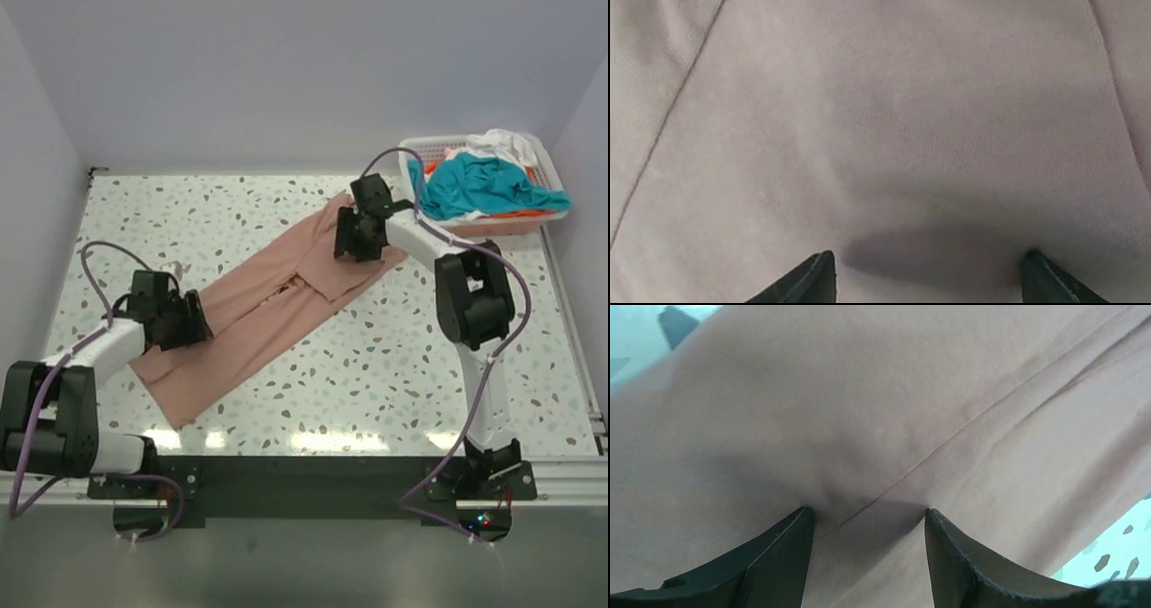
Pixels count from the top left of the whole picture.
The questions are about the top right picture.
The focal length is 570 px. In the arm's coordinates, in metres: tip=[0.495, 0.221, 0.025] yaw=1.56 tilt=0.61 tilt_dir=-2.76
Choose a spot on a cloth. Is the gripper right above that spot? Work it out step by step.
Cloth: pixel (922, 88)
Going straight down, the gripper lands at: (934, 257)
Gap right in the image ≈ -0.001 m
Gap up in the image ≈ 0.046 m
Image right, in the arm's axes = (cos(yaw), sin(yaw)) = (cos(1.56), sin(1.56)) = (0.011, 1.000)
Image up, in the arm's axes = (-sin(yaw), cos(yaw)) = (-1.000, 0.011)
Move = gap right × image right + gap up × image up = -0.001 × (0.011, 1.000) + 0.046 × (-1.000, 0.011) = (-0.046, 0.000) m
Target = tip + move = (0.495, 0.221) + (-0.046, 0.000) = (0.449, 0.221) m
Length of the move = √((-0.046)² + 0.000²) = 0.046 m
Lined up (within 0.02 m)? 0.046 ≥ 0.02, so no
